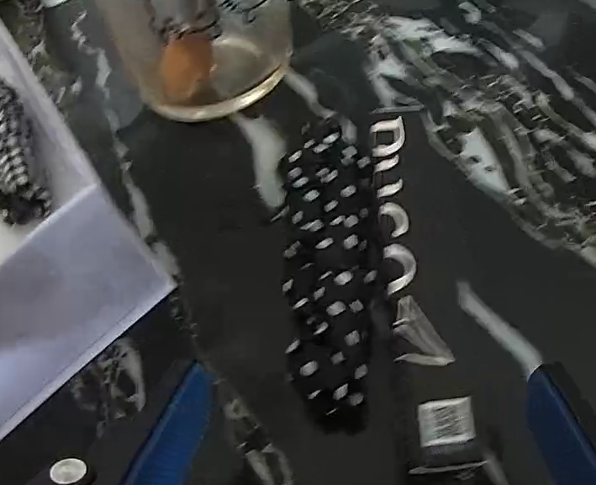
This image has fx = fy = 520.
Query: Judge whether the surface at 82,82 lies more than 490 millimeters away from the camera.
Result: no
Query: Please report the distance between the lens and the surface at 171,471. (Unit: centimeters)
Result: 9.3 centimeters
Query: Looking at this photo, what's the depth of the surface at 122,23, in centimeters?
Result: 17.1 centimeters
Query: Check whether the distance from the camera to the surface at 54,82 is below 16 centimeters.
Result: no
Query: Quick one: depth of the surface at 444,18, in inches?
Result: 9.4 inches
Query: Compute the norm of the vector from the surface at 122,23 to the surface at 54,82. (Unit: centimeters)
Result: 10.7 centimeters
